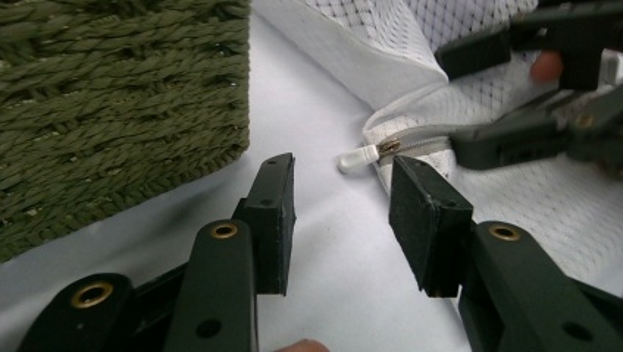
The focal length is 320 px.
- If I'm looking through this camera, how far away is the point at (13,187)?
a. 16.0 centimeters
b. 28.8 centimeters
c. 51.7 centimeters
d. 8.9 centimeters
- d. 8.9 centimeters
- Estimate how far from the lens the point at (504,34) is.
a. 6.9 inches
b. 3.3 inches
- a. 6.9 inches
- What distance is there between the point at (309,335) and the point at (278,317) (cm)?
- 1.3 centimeters.
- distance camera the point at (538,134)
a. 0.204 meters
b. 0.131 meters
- b. 0.131 meters
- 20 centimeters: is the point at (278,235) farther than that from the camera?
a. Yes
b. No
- b. No
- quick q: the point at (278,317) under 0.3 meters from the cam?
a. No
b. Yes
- b. Yes
